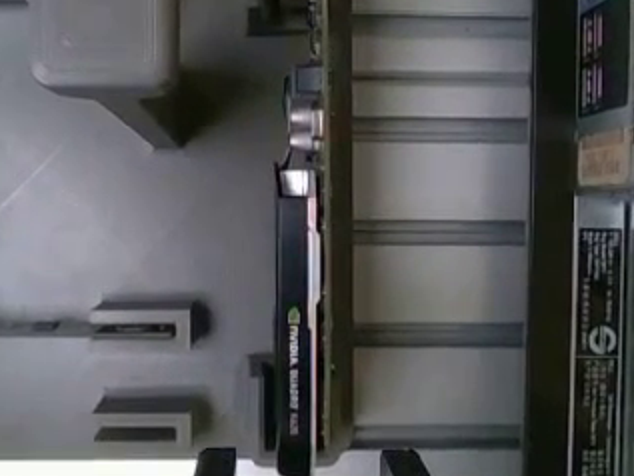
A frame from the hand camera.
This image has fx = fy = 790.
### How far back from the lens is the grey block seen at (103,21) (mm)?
151 millimetres.

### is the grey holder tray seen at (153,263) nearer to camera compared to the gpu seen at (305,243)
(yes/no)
No.

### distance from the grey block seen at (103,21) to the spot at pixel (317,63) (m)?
0.09 metres.

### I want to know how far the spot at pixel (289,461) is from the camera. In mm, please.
228 millimetres.

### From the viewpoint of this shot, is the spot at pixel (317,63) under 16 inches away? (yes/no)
Yes.

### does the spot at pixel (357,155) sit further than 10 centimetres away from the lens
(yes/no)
Yes.

